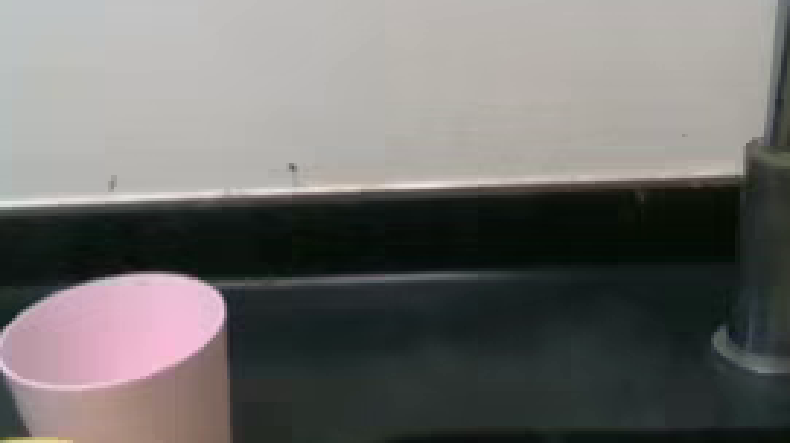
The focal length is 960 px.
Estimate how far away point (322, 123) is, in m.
0.50
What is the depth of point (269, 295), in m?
0.51
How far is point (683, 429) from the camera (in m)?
0.38
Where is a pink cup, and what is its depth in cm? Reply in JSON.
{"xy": [115, 348], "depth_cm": 35.0}
